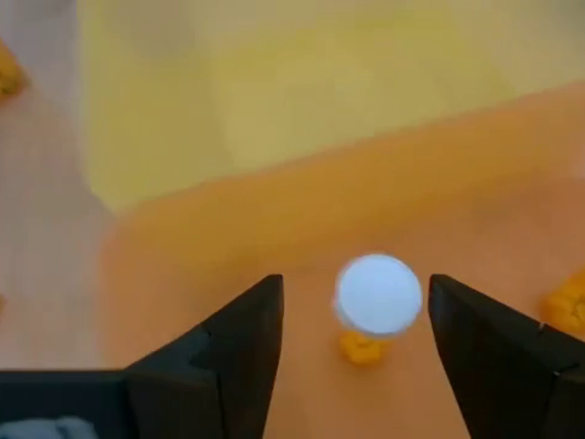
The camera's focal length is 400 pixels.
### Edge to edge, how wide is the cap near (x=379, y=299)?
2.7 cm

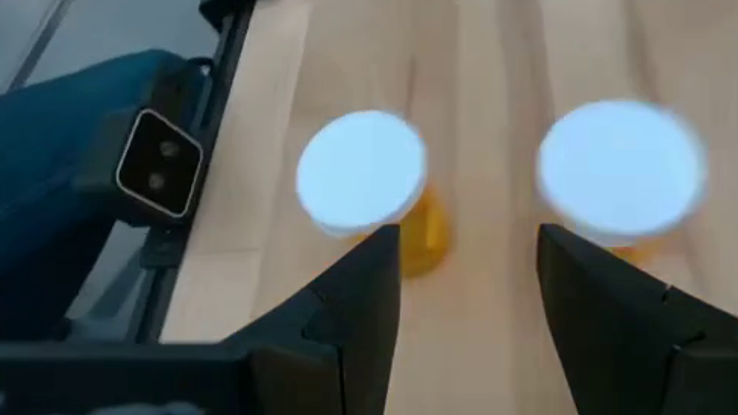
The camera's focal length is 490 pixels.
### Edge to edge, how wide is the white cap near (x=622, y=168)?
4.6 cm

